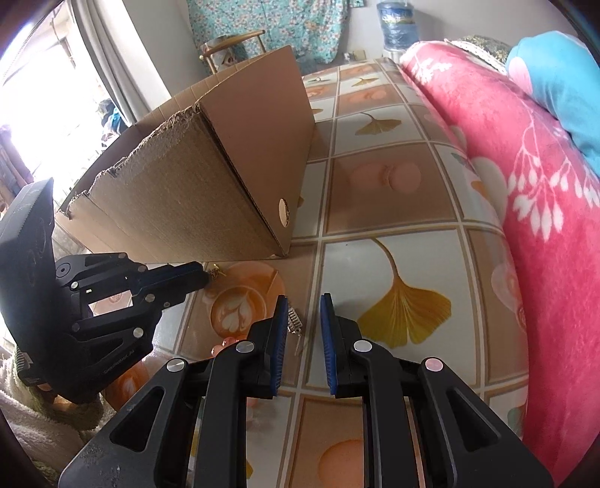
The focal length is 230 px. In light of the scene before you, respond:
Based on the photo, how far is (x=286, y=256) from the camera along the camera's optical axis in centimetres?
15.7

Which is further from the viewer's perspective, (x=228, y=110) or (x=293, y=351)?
(x=293, y=351)

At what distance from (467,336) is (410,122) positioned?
214 mm

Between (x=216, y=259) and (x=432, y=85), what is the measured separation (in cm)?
42.8

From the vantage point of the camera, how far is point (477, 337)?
0.282 feet

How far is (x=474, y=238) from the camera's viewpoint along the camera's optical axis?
0.12 meters

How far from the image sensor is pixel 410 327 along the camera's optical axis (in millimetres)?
104

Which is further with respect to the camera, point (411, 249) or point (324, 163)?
point (324, 163)

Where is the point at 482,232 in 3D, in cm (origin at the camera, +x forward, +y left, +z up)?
(11.6, -11.2, 1.0)

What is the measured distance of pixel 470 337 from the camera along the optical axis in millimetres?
88

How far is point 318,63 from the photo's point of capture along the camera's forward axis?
1.30m

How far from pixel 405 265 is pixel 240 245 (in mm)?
105

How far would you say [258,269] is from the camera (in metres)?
0.16

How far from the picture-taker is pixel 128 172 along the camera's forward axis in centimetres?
9.6

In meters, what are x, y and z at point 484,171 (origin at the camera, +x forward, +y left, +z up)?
(0.171, -0.178, 0.076)

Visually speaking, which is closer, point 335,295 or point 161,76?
point 335,295

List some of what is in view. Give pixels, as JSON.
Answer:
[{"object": "silver earring", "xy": [293, 321]}]

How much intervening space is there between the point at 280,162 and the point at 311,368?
132 millimetres
